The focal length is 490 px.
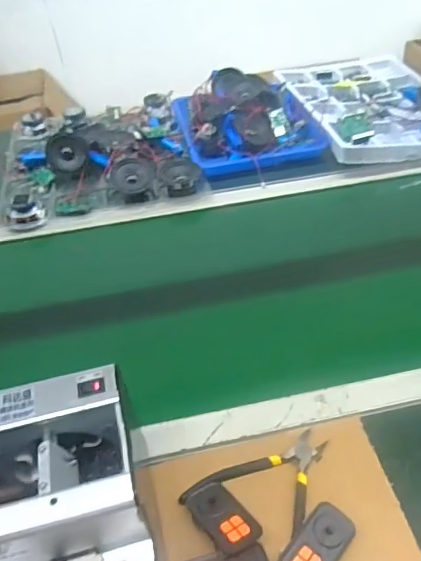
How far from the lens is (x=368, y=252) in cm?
118.2

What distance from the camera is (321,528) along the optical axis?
39.6cm

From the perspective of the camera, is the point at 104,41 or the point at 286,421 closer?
the point at 286,421

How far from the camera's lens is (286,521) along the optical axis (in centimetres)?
42.5

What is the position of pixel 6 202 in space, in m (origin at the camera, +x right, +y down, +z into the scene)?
(-0.335, -0.123, 0.859)

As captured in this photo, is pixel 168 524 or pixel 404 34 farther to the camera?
pixel 404 34

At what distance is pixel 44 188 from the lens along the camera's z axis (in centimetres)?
91.4

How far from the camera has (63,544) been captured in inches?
14.16

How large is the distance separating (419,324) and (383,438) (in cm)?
76.2

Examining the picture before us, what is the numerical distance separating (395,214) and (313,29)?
5.299ft

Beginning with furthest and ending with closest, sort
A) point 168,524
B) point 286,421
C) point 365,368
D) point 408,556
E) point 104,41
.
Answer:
point 104,41 > point 365,368 > point 286,421 > point 168,524 > point 408,556

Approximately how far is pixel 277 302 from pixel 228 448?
796mm

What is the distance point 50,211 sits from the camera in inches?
33.49

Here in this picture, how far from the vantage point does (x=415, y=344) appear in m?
1.177

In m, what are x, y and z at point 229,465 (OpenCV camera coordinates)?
(0.019, 0.184, 0.474)

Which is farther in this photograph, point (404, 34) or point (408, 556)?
point (404, 34)

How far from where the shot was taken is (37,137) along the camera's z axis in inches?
42.89

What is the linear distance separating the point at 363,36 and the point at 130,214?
1991 millimetres

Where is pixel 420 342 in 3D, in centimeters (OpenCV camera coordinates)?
(51.5, 15.2, 117.4)

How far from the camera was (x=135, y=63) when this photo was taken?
2396 mm

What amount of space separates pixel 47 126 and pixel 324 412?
89.7 centimetres

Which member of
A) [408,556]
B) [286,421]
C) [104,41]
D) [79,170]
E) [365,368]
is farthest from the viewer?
[104,41]

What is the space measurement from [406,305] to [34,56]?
1.877 meters
